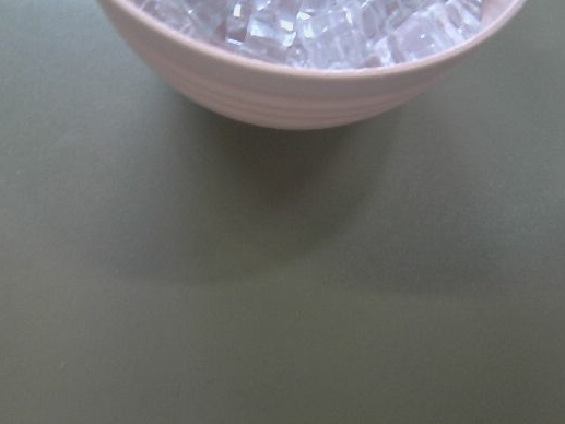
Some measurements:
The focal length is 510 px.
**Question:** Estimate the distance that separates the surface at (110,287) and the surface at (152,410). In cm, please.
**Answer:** 5.5 centimetres

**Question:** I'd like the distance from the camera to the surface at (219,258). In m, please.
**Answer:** 0.238 metres

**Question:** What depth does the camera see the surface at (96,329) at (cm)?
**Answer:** 22.0 centimetres

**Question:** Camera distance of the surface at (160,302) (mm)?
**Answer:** 227 millimetres

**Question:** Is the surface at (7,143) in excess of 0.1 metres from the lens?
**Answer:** yes

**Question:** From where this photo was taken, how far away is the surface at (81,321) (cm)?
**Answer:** 22.0 centimetres

